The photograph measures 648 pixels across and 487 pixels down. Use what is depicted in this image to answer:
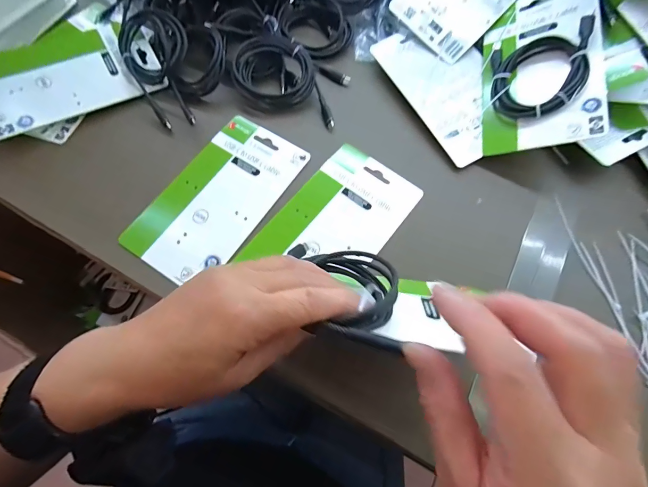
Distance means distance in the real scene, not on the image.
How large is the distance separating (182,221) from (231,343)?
0.643 ft

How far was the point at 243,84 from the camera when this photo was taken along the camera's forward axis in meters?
0.38

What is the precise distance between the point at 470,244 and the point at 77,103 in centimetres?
42.9

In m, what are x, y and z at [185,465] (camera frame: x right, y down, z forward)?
(-0.153, 0.244, 0.375)

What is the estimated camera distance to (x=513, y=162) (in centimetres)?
34.9

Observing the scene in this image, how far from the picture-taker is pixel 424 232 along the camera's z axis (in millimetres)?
329

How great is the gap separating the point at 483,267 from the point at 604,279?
0.352ft

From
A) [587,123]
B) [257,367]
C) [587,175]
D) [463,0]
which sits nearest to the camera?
[257,367]

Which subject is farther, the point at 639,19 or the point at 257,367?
the point at 639,19

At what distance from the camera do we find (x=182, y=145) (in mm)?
378

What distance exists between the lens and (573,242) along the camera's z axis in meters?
0.32

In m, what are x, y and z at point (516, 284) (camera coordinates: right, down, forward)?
(0.173, 0.037, 0.306)

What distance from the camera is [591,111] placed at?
303 millimetres

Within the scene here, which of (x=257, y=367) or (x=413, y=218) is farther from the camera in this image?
(x=413, y=218)

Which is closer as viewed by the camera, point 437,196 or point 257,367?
point 257,367

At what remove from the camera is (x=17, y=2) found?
378 mm

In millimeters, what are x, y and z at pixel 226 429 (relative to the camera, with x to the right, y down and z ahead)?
(-114, 218, 400)

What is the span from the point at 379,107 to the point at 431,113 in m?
0.06

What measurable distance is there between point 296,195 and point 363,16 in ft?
0.85

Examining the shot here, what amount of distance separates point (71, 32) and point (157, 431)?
48.6cm

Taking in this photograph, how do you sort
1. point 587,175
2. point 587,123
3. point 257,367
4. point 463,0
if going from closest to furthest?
1. point 257,367
2. point 587,123
3. point 587,175
4. point 463,0

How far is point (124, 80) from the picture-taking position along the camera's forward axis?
383 millimetres

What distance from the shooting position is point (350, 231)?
32.7 centimetres
